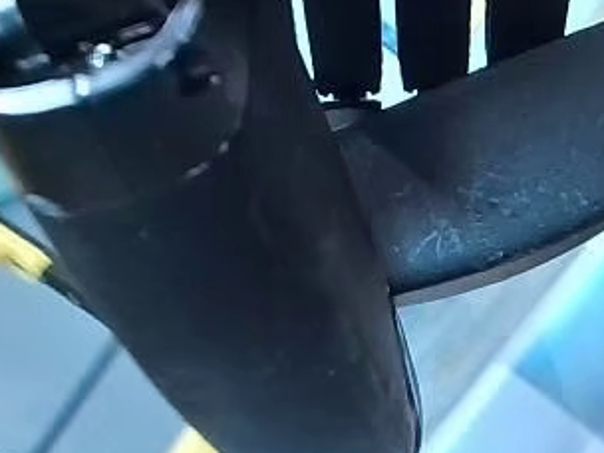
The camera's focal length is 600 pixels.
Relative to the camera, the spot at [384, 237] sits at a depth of 8.5 cm.
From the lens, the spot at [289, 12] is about 6.2 cm away.
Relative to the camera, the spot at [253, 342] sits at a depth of 6.8 cm.
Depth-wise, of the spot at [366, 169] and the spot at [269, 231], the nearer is the spot at [269, 231].
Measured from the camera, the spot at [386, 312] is 7.6 cm away.
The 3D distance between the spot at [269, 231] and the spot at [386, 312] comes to 2.3 cm.
